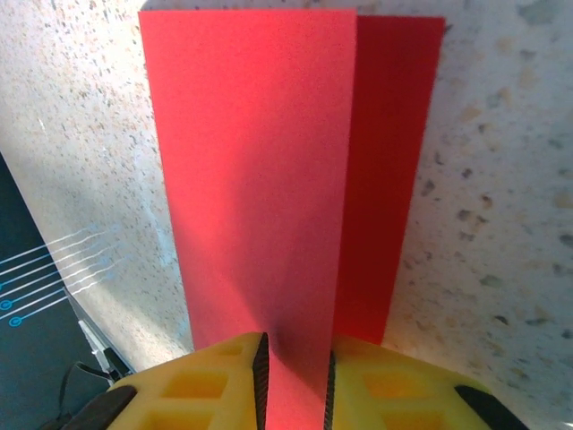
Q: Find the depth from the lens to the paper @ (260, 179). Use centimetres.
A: 7.3cm
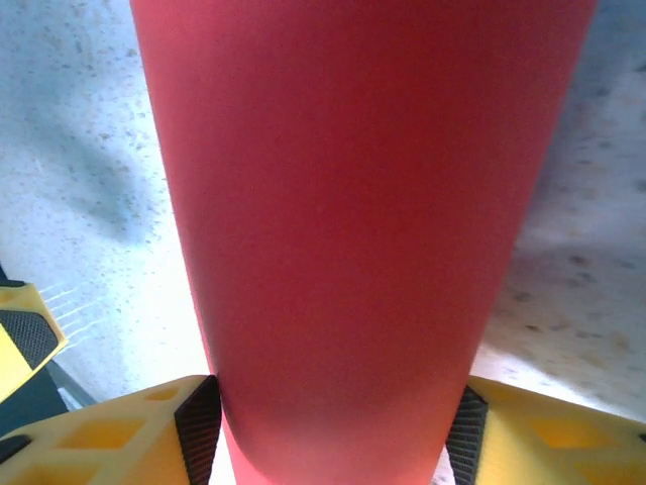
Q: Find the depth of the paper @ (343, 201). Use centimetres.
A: 5.7cm
